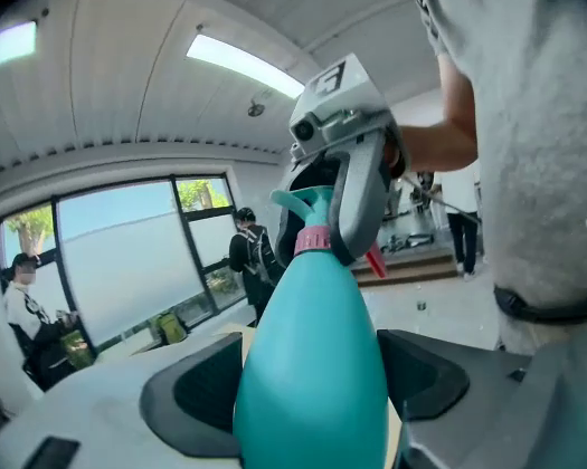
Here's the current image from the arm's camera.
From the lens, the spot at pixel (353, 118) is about 11 cm away.
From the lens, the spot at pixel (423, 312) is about 133 cm away.
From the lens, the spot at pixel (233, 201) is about 300 cm away.
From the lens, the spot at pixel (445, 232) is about 242 cm away.
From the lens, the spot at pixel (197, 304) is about 219 cm away.
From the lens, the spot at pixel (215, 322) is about 209 cm away.
